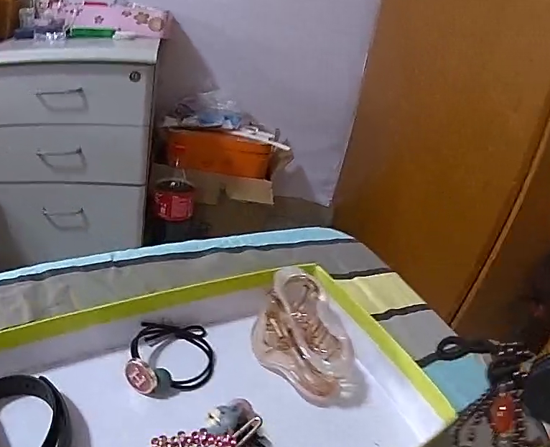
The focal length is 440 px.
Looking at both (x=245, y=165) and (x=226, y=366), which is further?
(x=245, y=165)

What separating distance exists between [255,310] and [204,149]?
92.7 centimetres

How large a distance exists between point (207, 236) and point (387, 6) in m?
0.897

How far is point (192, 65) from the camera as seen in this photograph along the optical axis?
1.277 meters

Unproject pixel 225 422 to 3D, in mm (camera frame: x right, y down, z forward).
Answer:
(-22, 95, 197)

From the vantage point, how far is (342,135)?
1.480m

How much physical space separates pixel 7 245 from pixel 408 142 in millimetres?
1008

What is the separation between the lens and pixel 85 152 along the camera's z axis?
0.883 metres

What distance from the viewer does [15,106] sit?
792mm

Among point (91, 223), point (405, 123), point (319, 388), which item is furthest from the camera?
point (405, 123)

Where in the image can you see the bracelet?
(488, 443)

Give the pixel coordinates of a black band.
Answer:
(18, 421)

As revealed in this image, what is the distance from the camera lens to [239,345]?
0.894ft

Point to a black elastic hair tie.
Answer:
(172,353)

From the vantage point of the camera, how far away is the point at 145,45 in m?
0.920

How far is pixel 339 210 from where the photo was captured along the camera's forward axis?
1486 millimetres

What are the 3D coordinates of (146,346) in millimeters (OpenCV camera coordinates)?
(-77, 74, 250)

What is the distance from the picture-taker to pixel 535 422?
4.79 inches

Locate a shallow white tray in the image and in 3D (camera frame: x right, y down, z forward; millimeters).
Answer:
[398, 421], at (84, 117, 253)

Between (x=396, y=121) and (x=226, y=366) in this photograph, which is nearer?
(x=226, y=366)

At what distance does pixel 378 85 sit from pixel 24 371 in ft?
4.067
